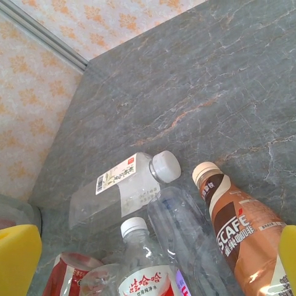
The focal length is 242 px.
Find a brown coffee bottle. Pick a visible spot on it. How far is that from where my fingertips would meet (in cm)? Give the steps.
Where the fingertips would meet: at (160, 236), depth: about 9.3 cm
Brown coffee bottle: at (240, 237), depth: about 18.8 cm
Ahead = object depth - fingertip depth = 18.8 - 9.3 = 9.5 cm
Right of the fingertips: about 6.3 cm
Down from the fingertips: about 3.7 cm
Distance = sqrt(ahead^2 + right^2 + down^2) = sqrt(9.5^2 + 6.3^2 + 3.7^2) = 12.0 cm
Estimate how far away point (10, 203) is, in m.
0.518
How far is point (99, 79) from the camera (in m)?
0.657
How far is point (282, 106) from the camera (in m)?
0.275
